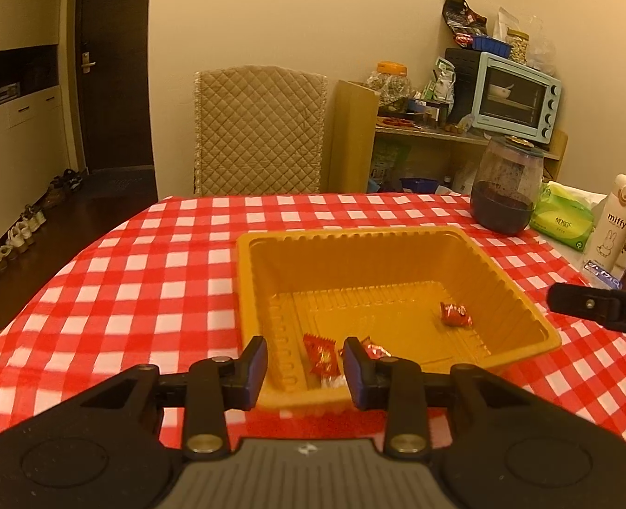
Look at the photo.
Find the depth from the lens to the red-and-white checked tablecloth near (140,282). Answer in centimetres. 37.0 centimetres
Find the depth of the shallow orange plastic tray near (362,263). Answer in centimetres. 38.9 centimetres
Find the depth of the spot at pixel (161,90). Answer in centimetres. 111.5 centimetres
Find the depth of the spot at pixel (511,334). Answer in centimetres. 29.7 centimetres
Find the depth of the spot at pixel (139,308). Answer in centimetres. 33.5 centimetres
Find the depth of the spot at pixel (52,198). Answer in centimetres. 200.2 centimetres
